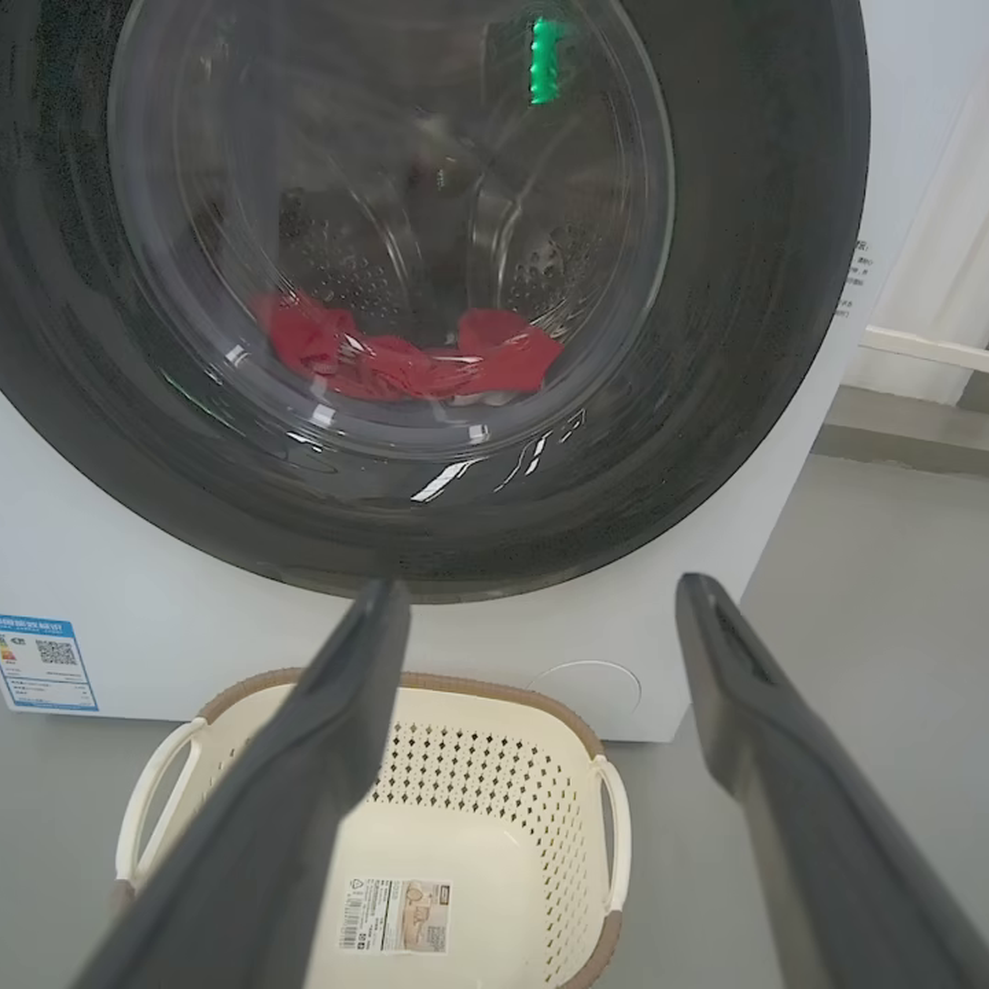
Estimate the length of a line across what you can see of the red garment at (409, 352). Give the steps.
True size ~ 20.8 cm
Edges: (270, 342), (550, 364)
Apparent size = sqrt((550 - 270)**2 + (364 - 342)**2) = 281 px
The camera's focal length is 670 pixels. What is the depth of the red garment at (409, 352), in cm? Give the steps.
Distance = focal length * true size / apparent size = 670 * 20.8 / 281 = 49.6 cm
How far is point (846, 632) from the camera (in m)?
0.97
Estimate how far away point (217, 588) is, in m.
0.56
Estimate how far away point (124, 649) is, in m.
0.60
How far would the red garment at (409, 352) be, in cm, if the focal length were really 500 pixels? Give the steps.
Distance = focal length * true size / apparent size = 500 * 20.8 / 281 = 37.0 cm
